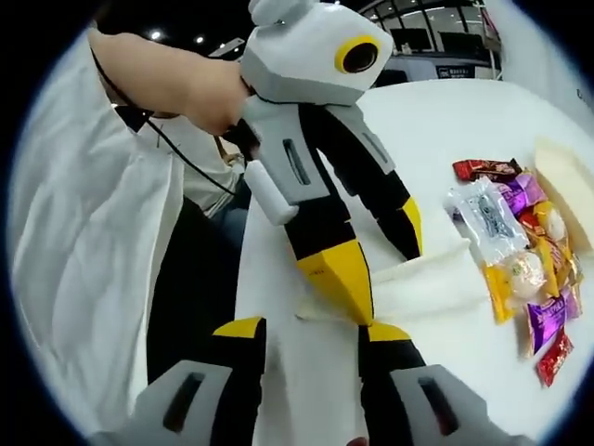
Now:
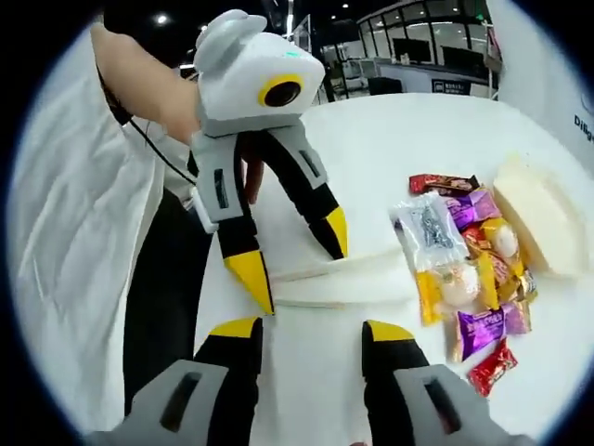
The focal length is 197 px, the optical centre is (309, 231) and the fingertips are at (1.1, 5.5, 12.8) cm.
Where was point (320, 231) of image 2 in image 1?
[392, 226]
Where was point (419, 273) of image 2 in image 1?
[488, 267]
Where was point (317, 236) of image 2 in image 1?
[388, 233]
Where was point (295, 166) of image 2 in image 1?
[362, 150]
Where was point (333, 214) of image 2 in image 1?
[408, 203]
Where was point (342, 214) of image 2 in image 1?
[414, 204]
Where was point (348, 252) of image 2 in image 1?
[422, 248]
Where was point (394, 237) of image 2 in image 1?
[455, 230]
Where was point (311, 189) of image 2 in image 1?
[383, 174]
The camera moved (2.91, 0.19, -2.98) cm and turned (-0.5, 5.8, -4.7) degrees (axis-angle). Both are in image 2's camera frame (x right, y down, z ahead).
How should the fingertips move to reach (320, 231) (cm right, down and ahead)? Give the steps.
In image 1: (392, 226)
Lens distortion: too large to triangulate
Estimated depth: about 16.5 cm
Right of the camera = (x - centre x) * depth / focal length = (320 - 309) * 16.5 / 197 = 0.9 cm
Down from the camera = (y - centre y) * depth / focal length = (231 - 231) * 16.5 / 197 = 0.0 cm
Offset = (right, down, depth) - fingertips = (0.9, 0.0, 16.5) - (1.1, 5.5, 12.8) = (-0.2, -5.5, 3.7) cm
Between the fingers? no
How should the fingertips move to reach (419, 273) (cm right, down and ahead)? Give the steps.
In image 1: (488, 267)
Lens distortion: too large to triangulate
Estimated depth: about 14.1 cm
Right of the camera: about 9.1 cm
Down from the camera: about 3.5 cm
Offset = (right, down, depth) - fingertips = (9.1, 3.5, 14.1) - (1.1, 5.5, 12.8) = (8.0, -2.0, 1.3) cm
Between the fingers? no
